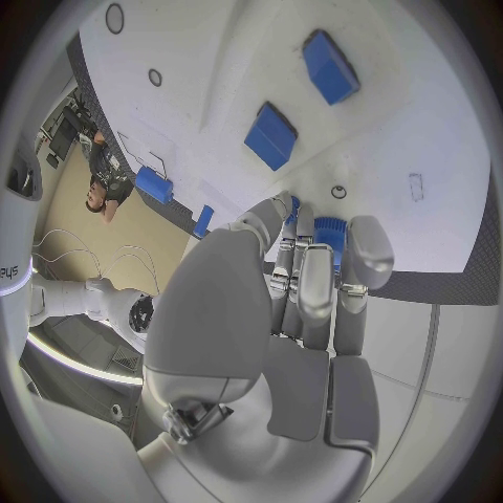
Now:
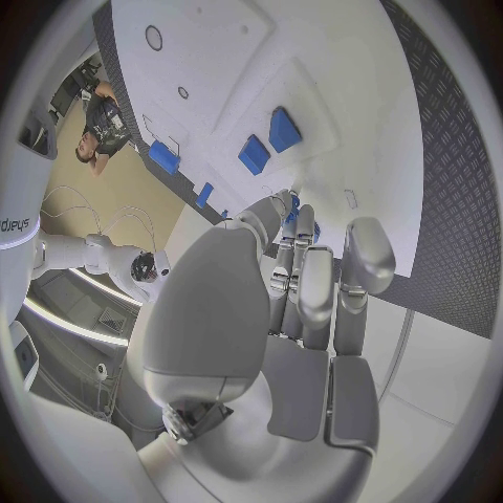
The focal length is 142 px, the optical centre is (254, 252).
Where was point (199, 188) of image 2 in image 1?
[197, 213]
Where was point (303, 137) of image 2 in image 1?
[361, 83]
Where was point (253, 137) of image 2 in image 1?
[266, 107]
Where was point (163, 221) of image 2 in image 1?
[170, 255]
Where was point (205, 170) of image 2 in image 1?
[202, 189]
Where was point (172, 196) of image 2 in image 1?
[176, 229]
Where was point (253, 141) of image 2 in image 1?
[268, 113]
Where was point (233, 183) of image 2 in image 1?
[238, 200]
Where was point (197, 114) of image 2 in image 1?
[177, 105]
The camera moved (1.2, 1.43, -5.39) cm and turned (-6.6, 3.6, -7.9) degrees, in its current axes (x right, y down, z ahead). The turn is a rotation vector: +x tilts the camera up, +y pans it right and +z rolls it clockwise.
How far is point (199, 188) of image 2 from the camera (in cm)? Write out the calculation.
Match in image 1: (197, 213)
Lens distortion: too large to triangulate
Depth: about 28.0 cm
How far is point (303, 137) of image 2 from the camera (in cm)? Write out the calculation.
Match in image 1: (361, 83)
Lens distortion: too large to triangulate
Depth: about 8.2 cm
